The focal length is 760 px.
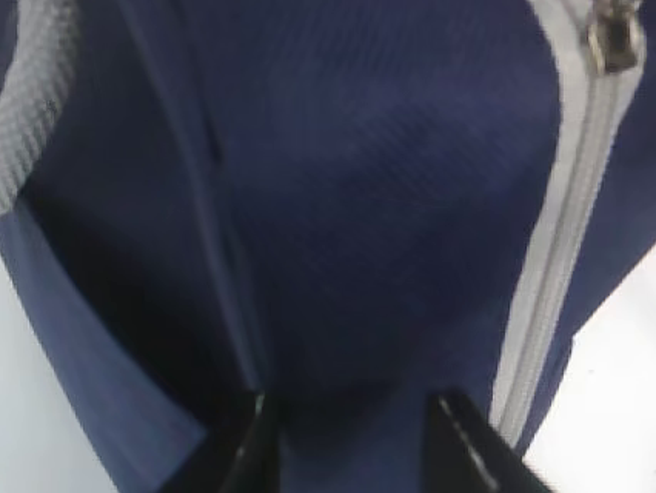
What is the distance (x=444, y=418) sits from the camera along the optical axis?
105 mm

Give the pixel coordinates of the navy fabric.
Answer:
[353,133]

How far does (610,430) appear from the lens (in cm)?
35.2

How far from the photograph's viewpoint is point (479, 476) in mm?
89

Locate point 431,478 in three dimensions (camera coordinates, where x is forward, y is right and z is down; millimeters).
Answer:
(110, 15, 34)

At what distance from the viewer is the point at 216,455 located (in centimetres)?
9.4

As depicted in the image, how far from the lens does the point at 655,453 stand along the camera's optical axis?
1.165 feet

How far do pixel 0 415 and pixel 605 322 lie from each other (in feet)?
0.894

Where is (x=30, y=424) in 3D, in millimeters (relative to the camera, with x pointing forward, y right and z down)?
(283, -110, 66)

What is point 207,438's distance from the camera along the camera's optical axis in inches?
3.90

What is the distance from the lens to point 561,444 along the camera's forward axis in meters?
0.342

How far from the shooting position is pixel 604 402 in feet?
1.169
